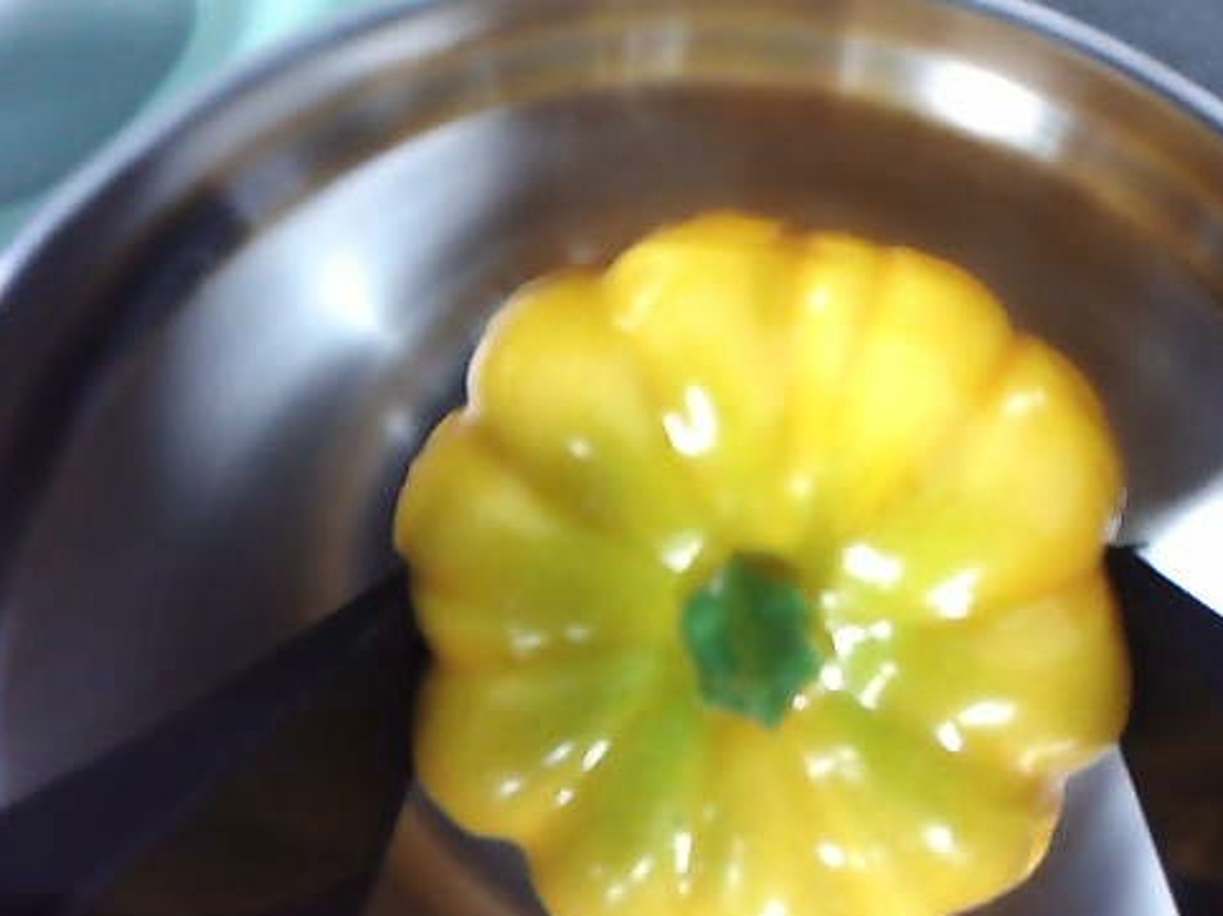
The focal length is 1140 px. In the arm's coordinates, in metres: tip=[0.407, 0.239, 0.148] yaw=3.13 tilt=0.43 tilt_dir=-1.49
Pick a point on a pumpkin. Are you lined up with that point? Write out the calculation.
Pumpkin: at (765, 564)
Where the gripper would land: (772, 595)
Offset right in the image ~ 0.000 m
Offset up in the image ~ 0.007 m
Image right, in the arm's axes = (cos(yaw), sin(yaw)) = (cos(3.13), sin(3.13)) = (-1.000, 0.012)
Image up, in the arm's axes = (-sin(yaw), cos(yaw)) = (-0.012, -1.000)
Move = offset right * image right + offset up * image up = 0.000 * (-1.000, 0.012) + 0.007 * (-0.012, -1.000) = (0.000, -0.007) m
Target = tip + move = (0.407, 0.239) + (0.000, -0.007) = (0.407, 0.232) m
Length of the move = sqrt(0.000**2 + (-0.007)**2) = 0.007 m
Lined up (within 0.02 m)? 0.007 < 0.02, so yes
